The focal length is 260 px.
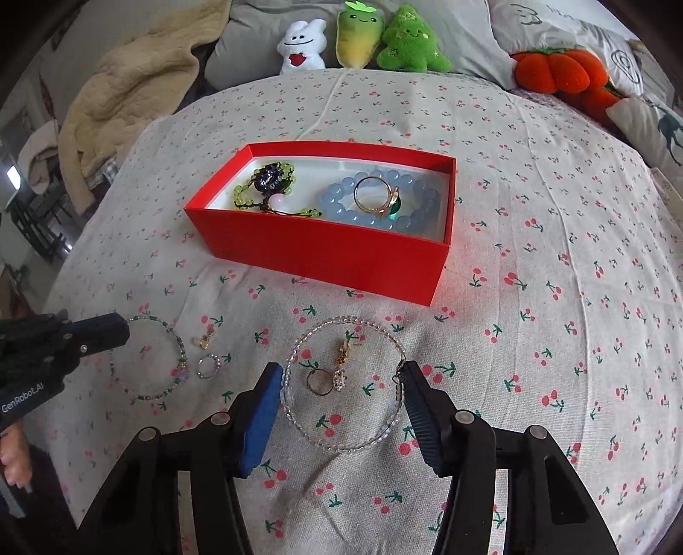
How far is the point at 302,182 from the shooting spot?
0.596ft

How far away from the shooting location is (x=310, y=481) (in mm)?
110

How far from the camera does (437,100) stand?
279mm

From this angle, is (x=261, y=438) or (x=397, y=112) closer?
(x=261, y=438)

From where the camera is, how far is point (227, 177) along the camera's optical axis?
187 millimetres

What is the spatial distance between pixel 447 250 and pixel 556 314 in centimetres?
10.6

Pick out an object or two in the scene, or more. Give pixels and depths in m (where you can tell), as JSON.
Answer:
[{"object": "clear bead bracelet", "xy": [342, 320]}, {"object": "gold ring", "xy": [319, 381]}, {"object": "small beaded ring", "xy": [208, 366]}, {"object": "blue bead bracelet", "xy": [342, 201]}, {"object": "beige blanket", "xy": [128, 86]}, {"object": "red box", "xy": [320, 252], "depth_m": 0.150}]

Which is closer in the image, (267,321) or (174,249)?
(267,321)

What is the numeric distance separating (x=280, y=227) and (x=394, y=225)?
0.214 feet

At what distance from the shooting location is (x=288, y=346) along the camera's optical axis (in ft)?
0.510

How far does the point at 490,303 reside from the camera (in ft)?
0.492

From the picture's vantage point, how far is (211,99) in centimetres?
37.6

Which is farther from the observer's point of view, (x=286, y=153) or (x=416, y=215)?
(x=286, y=153)

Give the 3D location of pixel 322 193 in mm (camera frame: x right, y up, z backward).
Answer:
(-14, 74, -171)

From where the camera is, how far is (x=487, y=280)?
160 mm

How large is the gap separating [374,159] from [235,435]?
0.629ft

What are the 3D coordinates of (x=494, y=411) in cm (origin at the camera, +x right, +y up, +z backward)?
(8.3, -6.1, -11.7)

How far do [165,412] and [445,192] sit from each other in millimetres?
237
